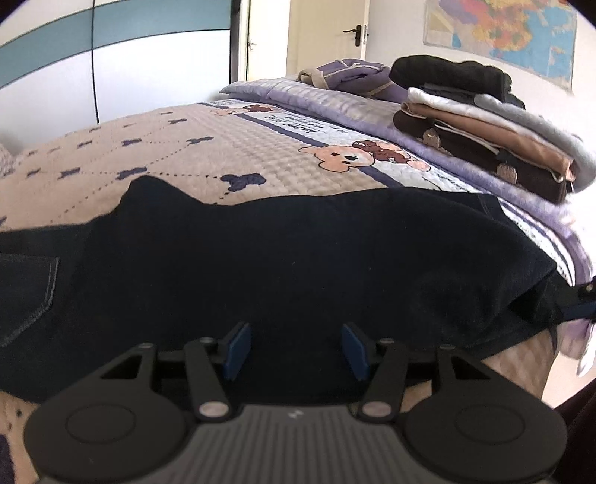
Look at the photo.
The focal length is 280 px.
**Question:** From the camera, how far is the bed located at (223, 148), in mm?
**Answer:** About 480 mm

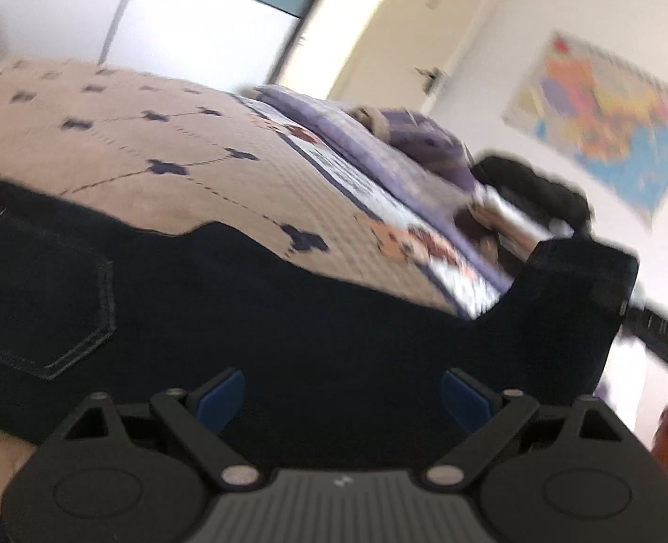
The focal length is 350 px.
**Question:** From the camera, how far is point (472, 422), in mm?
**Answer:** About 102 mm

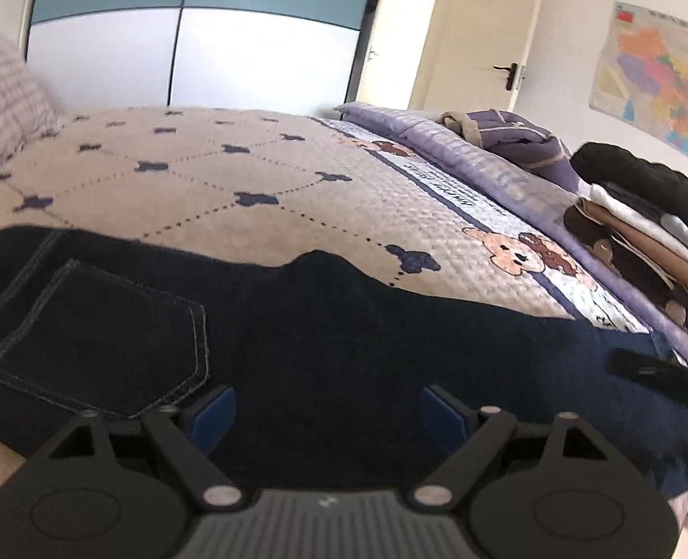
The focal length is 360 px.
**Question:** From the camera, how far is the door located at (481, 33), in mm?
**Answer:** About 1825 mm

